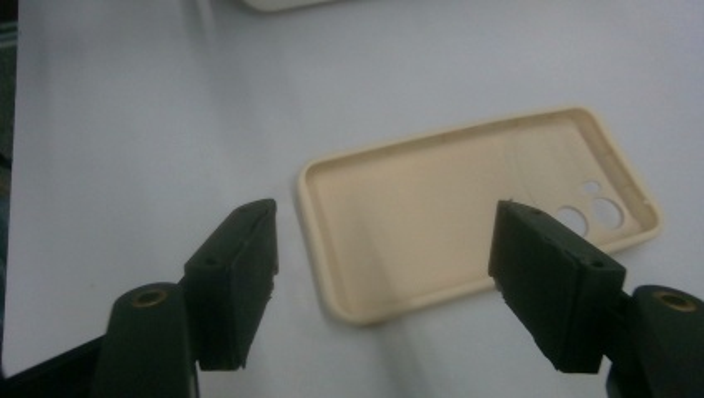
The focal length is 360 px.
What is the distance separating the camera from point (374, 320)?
0.157 metres

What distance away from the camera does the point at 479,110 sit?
0.205 m

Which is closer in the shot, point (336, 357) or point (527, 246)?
point (527, 246)

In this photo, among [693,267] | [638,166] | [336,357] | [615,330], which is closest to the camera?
[615,330]

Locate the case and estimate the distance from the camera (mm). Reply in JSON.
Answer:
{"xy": [465, 206], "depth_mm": 181}

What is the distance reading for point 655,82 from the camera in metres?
0.219

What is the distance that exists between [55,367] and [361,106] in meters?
0.171

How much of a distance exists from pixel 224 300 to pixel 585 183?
0.635 ft

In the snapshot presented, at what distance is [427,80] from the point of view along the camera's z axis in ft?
0.692

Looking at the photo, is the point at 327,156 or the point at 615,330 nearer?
the point at 615,330

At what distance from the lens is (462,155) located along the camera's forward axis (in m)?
0.193

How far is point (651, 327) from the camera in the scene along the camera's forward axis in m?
0.054

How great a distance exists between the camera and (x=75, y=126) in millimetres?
187

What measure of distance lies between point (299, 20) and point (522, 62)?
0.459ft

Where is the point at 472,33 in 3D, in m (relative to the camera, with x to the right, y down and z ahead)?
(0.077, -0.105, 0.227)

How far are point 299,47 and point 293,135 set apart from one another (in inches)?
2.44

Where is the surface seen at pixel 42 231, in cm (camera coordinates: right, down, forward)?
(-14.3, 1.5, 16.5)

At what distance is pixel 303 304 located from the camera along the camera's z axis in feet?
0.524
